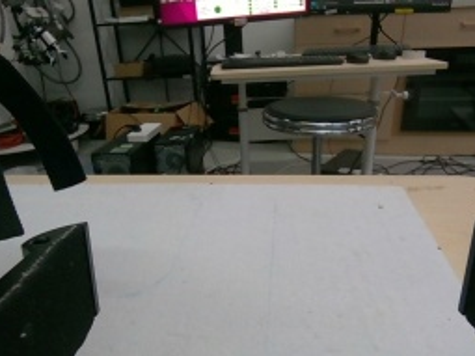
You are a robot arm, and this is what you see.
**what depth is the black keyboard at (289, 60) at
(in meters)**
1.483

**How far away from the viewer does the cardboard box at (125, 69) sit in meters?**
3.038

